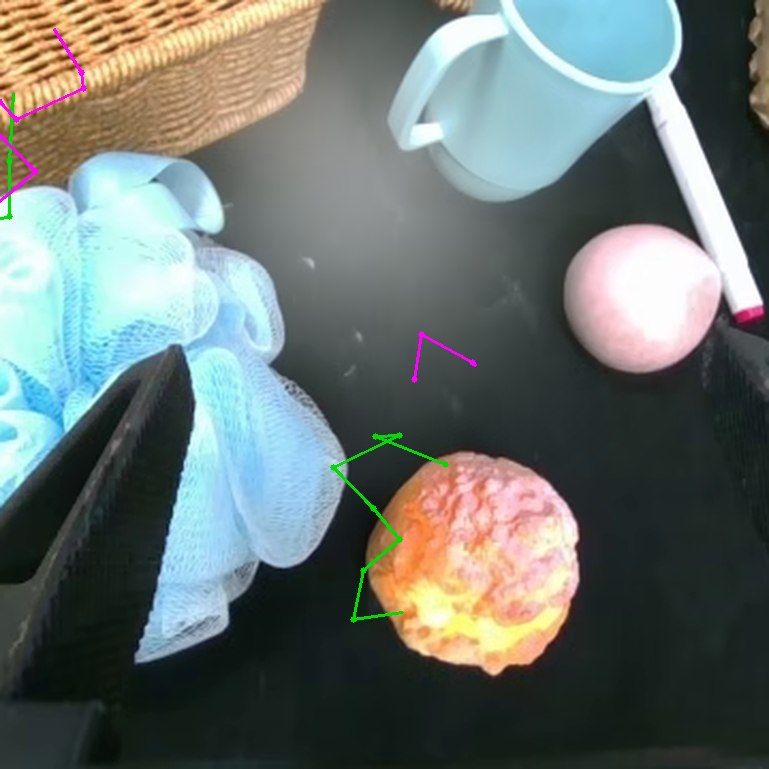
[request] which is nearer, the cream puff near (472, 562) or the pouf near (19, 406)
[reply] the pouf
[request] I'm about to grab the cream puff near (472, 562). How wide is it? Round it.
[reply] around 3 inches
